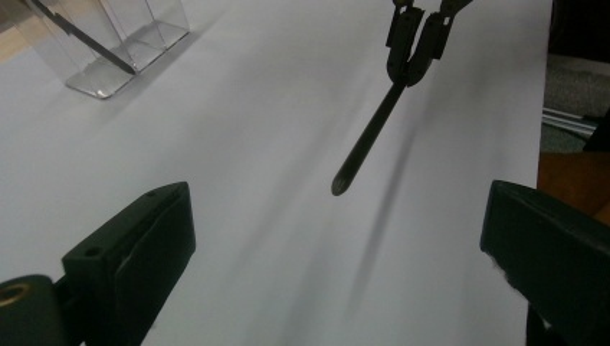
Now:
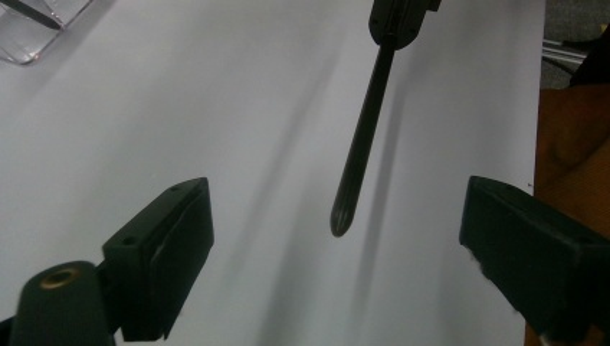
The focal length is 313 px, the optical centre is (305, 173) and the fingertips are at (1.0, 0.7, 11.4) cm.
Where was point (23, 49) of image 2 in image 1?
[104, 88]
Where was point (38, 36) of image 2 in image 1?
[116, 79]
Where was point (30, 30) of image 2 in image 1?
[111, 74]
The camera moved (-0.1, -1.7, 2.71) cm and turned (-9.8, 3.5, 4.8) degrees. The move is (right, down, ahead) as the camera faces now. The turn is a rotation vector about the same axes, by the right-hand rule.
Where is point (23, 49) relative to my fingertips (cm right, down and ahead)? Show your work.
In image 1: (104, 88)
Lens distortion: small
Without the rotation = (104, 88) rotated by (9.8, -3.5, -4.8) degrees = (53, 42)
Parallax in x = 53 - 23 = 30 px
Pixels from centre = 53 - 305 = -252 px
Depth = (focal length * move right - pixels from centre * move ahead) / parallax = (313 * (-0.1) - (-252) * 2.71) / 30 = (-31.3 - (-682.92)) / 30 = 651.62 / 30 = 21.7 cm
Right of the camera = (x - centre x) * depth / focal length = (23 - 305) * 21.7 / 313 = -19.6 cm
Down from the camera = (y - centre y) * depth / focal length = (49 - 173) * 21.7 / 313 = -8.6 cm
From the fingertips = (right, down, depth) - fingertips = (-19.6, -8.6, 21.7) - (1.0, 0.7, 11.4) = (-20.6, -9.3, 10.3) cm
If I closed now, would that point be between the fingertips? no
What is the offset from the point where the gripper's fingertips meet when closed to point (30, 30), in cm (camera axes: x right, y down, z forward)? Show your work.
In image 1: (111, 74)
Lens distortion: small, but the shift is too small to rely on once the turn is undone
Estimated depth ~ 22.2 cm
Right of the camera = (x - centre x) * depth / focal length = (30 - 305) * 22.2 / 313 = -19.5 cm
Down from the camera = (y - centre y) * depth / focal length = (30 - 173) * 22.2 / 313 = -10.1 cm
From the fingertips = (right, down, depth) - fingertips = (-19.5, -10.1, 22.2) - (1.0, 0.7, 11.4) = (-20.5, -10.8, 10.8) cm
If I closed now, would that point be between the fingertips? no
